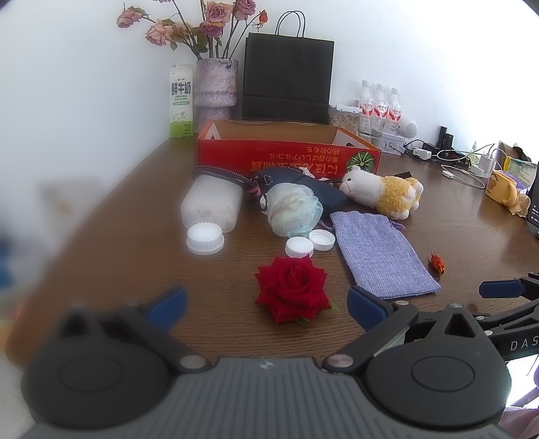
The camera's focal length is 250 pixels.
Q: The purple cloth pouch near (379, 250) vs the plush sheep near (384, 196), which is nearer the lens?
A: the purple cloth pouch
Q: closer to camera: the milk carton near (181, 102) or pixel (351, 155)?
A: pixel (351, 155)
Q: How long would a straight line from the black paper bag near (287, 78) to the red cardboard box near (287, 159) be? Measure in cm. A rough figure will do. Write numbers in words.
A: thirty-seven centimetres
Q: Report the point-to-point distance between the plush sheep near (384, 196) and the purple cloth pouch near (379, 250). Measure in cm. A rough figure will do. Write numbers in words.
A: nine centimetres
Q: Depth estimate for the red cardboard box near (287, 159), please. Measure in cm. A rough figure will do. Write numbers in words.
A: forty centimetres
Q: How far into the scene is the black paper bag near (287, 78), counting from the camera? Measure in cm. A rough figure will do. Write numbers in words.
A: sixty-two centimetres
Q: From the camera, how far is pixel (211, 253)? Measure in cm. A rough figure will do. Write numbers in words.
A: twenty-five centimetres
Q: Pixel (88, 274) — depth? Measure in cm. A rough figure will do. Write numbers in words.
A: twenty centimetres
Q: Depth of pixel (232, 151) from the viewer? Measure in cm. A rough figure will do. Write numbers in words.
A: thirty-eight centimetres
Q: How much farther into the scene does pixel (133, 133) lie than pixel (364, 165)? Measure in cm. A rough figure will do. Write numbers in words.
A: thirty-three centimetres
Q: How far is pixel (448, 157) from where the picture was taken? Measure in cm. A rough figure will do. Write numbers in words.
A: seventy-eight centimetres
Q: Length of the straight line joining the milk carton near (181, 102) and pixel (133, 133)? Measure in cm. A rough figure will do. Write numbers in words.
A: twenty-five centimetres
